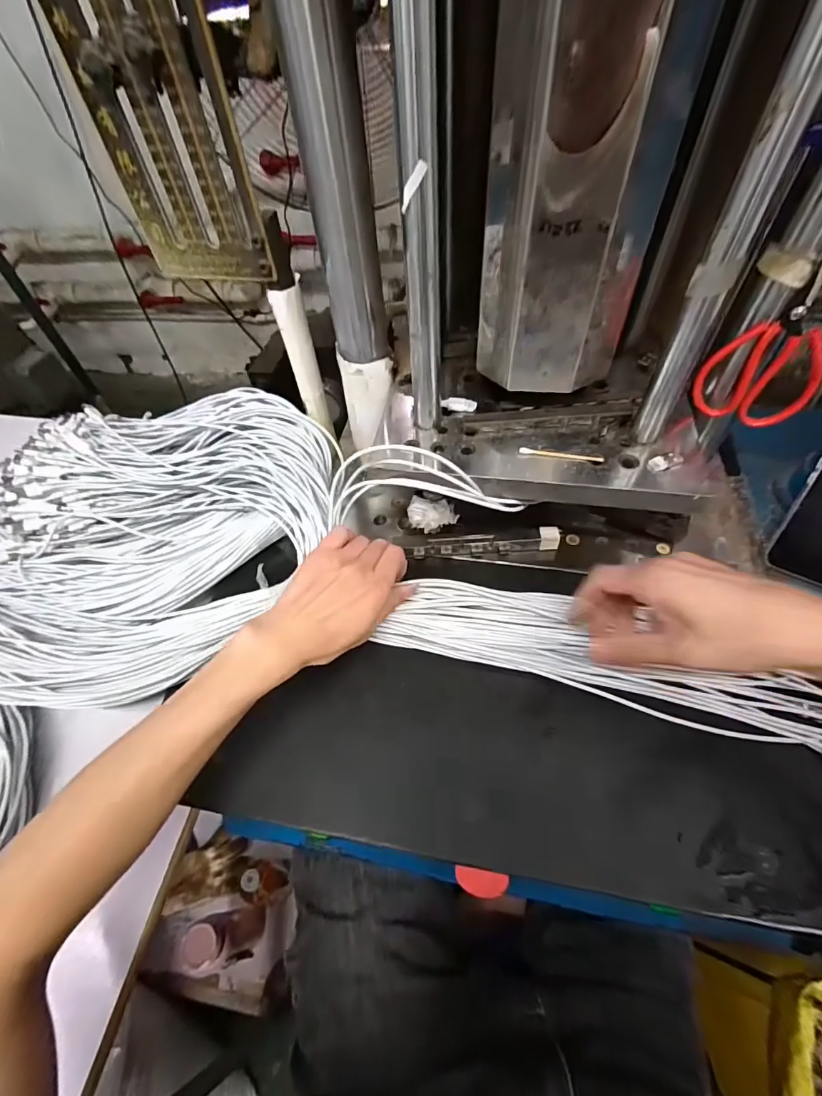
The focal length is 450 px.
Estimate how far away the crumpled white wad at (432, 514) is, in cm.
40.9
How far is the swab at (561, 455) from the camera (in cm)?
38.5
